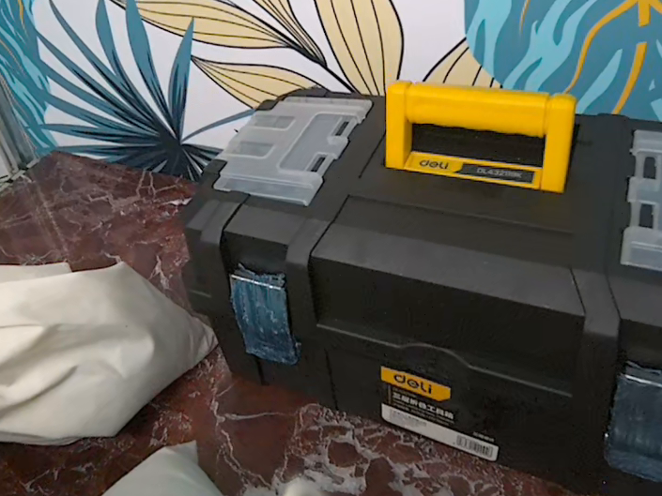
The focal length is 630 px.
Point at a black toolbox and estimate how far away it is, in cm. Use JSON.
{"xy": [521, 311], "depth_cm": 36.6}
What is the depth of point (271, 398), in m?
0.545
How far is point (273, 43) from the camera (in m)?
0.649
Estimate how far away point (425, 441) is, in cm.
49.1
